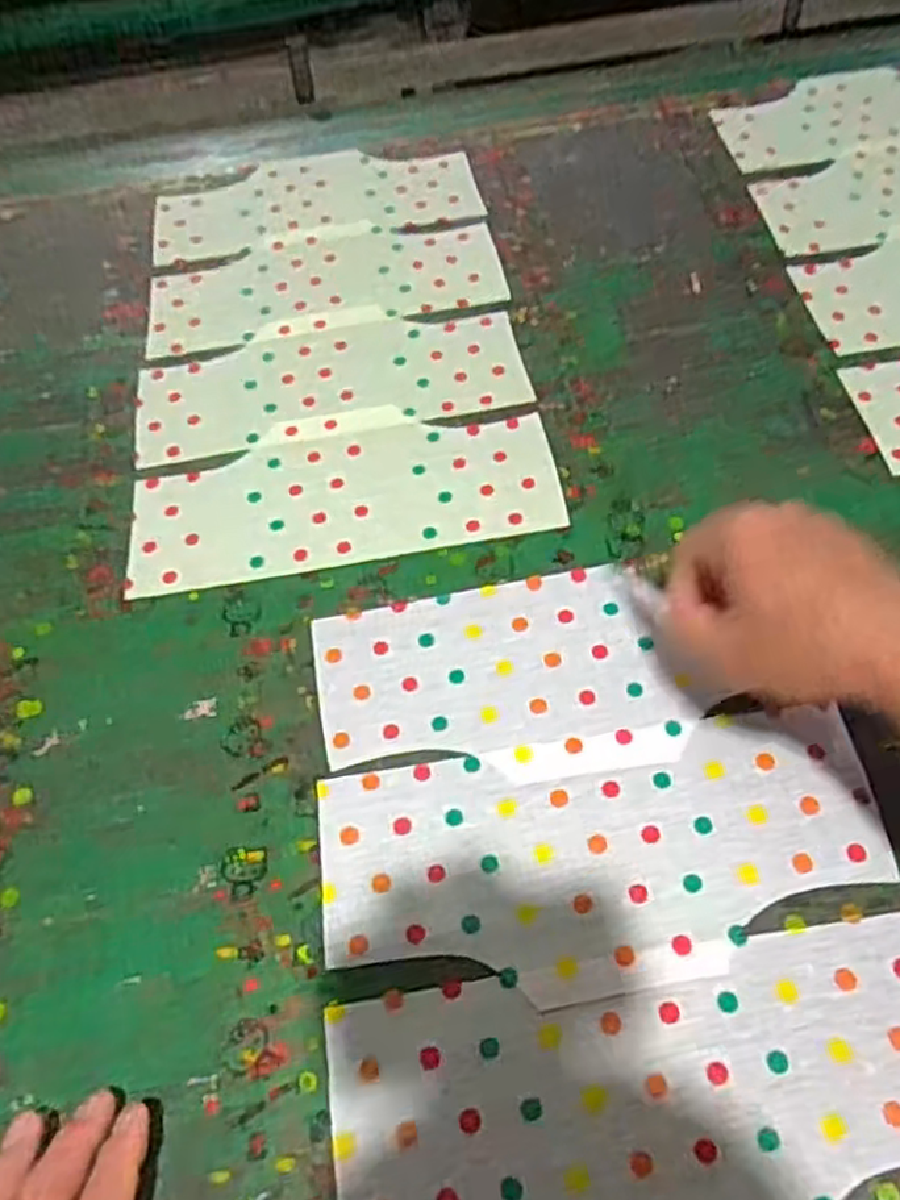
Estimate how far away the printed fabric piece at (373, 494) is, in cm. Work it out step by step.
Edges: (130, 535), (554, 464)
Real size: about 29.2 cm
Size in pixels = sqrt((554 - 130)^2 + (535 - 464)^2) = 430 px
Focal length: about 940 px
Distance from the camera = focal length * real size / size in pixels = 940 * 29.2 / 430 = 63.8 cm
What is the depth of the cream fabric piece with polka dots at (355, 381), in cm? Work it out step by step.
Edges: (135, 416), (520, 353)
Real size: about 29.2 cm
Size in pixels = sqrt((520 - 135)^2 + (416 - 353)^2) = 390 px
Distance from the camera = focal length * real size / size in pixels = 940 * 29.2 / 390 = 70.4 cm
